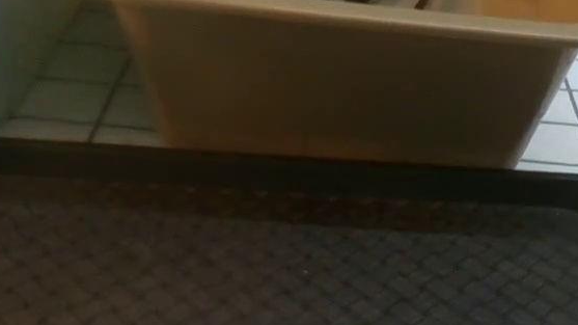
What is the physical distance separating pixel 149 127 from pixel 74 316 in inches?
5.37

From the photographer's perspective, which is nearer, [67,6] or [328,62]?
[328,62]

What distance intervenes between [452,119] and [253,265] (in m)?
0.112

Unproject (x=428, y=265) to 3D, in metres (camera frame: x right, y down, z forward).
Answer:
(0.056, 0.042, 0.379)

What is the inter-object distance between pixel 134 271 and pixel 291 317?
6.3 cm

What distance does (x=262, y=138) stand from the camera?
1.427 feet

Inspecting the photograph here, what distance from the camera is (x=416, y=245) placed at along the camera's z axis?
389 millimetres

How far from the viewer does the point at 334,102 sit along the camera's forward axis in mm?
413

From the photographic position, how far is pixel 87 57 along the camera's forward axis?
51.8 centimetres

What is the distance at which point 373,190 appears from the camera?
0.417 m

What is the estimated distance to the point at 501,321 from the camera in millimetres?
352

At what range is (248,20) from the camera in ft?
1.250

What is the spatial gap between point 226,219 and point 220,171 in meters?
0.027

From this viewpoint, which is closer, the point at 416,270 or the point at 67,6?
the point at 416,270

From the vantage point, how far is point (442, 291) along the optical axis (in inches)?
14.38

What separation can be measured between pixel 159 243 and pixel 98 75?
148 mm

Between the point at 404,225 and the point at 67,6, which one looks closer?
the point at 404,225

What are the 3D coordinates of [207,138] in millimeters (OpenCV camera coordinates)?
(-37, -11, 439)

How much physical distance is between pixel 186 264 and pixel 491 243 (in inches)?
4.95

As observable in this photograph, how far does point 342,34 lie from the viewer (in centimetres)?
38.1

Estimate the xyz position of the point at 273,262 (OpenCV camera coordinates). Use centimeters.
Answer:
(-0.6, 4.0, 37.8)
